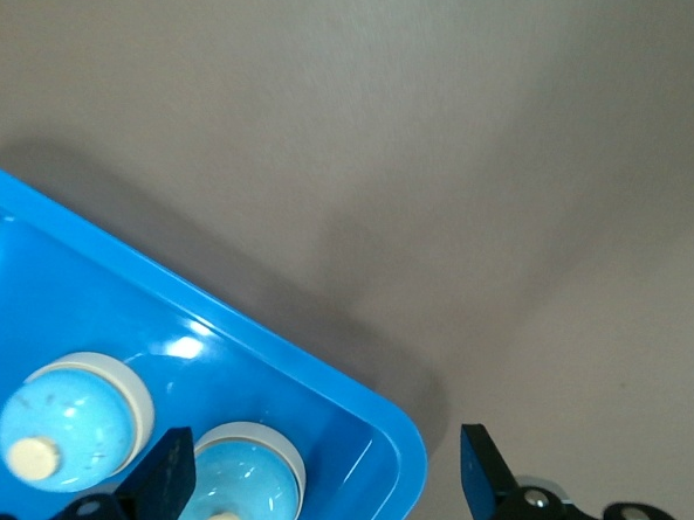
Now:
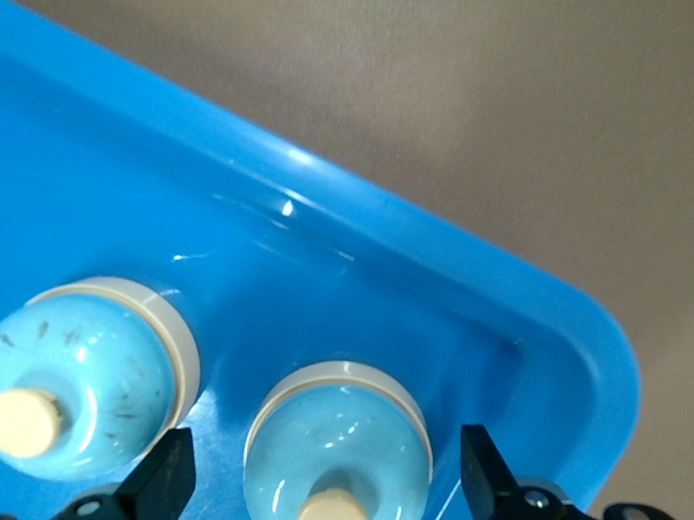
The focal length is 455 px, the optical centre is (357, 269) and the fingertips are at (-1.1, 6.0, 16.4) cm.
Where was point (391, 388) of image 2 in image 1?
[278, 445]
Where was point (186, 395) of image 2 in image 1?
[142, 439]
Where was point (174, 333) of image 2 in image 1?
[137, 397]
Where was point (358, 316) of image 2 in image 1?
[263, 393]
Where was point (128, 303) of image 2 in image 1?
[106, 377]
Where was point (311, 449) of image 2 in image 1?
[217, 485]
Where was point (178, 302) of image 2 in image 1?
[140, 372]
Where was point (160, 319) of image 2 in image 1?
[127, 388]
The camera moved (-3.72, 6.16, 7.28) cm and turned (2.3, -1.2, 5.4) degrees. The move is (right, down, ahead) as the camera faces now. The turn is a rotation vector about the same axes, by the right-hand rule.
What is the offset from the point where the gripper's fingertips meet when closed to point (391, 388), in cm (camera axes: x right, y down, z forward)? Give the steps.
Match in image 1: (278, 445)
Lens distortion: small
With the camera's turn undone = (278, 445) rotated by (-2.3, 1.2, -5.4) degrees = (305, 472)
Disparity in x = 305 − 391 = -86 px
Pixels from centre = 305 − 357 = -52 px
Depth = (focal length × move right − pixels from centre × move ahead) ÷ disparity = (455 × (-3.72) − (-52) × 7.28) ÷ (-86) = (-1692.6 − (-378.56)) ÷ (-86) = -1314.04 ÷ (-86) = 15.3 cm
Right of the camera = (x − centre x) × depth ÷ focal length = (391 − 357) × 15.3 ÷ 455 = 1.1 cm
Down from the camera = (y − centre y) × depth ÷ focal length = (388 − 269) × 15.3 ÷ 455 = 4.0 cm
Offset = (right, down, depth) − fingertips = (1.1, 4.0, 15.3) − (-1.1, 6.0, 16.4) = (2.2, -2.0, -1.1) cm
If I closed now, would that point be between the fingertips? no
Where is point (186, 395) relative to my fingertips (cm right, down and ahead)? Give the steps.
Match in image 1: (142, 439)
Lens distortion: small
With the camera's turn undone = (142, 439) rotated by (-2.3, 1.2, -5.4) degrees = (168, 478)
Disparity in y = 478 − 395 = 83 px
Pixels from centre = 478 − 269 = 209 px
Depth = (focal length × move down − pixels from centre × move ahead) ÷ disparity = (455 × 6.16 − 209 × 7.28) ÷ 83 = (2802.8 − 1521.52) ÷ 83 = 1281.28 ÷ 83 = 15.4 cm
Right of the camera = (x − centre x) × depth ÷ focal length = (186 − 357) × 15.4 ÷ 455 = -5.8 cm
Down from the camera = (y − centre y) × depth ÷ focal length = (395 − 269) × 15.4 ÷ 455 = 4.3 cm
Offset = (right, down, depth) − fingertips = (-5.8, 4.3, 15.4) − (-1.1, 6.0, 16.4) = (-4.7, -1.7, -1.0) cm
If I closed now, would that point be between the fingertips? no
